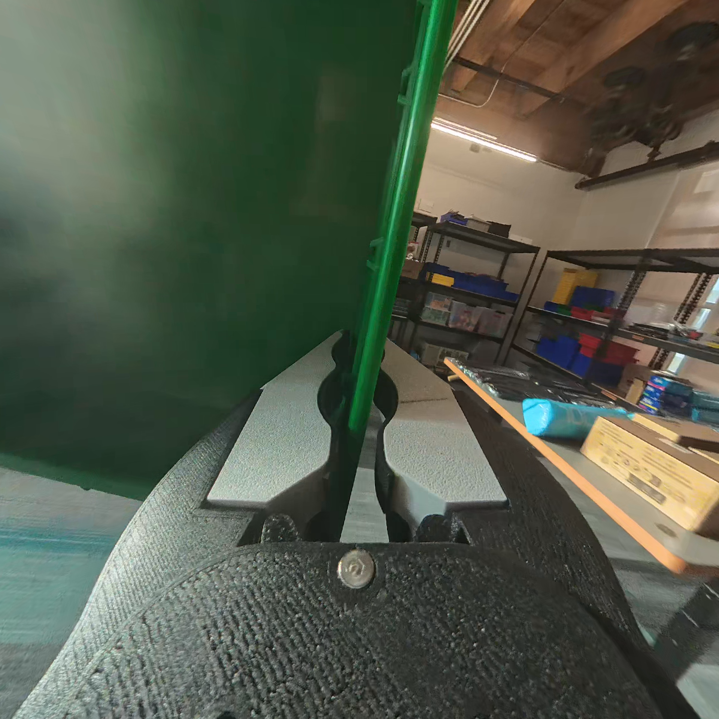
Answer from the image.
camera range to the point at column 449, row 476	0.07 meters
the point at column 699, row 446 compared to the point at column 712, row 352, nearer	the point at column 699, row 446
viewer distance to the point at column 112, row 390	0.17 meters
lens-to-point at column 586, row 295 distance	3.36 meters
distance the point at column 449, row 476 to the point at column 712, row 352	3.01 meters
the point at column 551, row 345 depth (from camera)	3.43 meters
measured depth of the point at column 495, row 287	3.88 meters
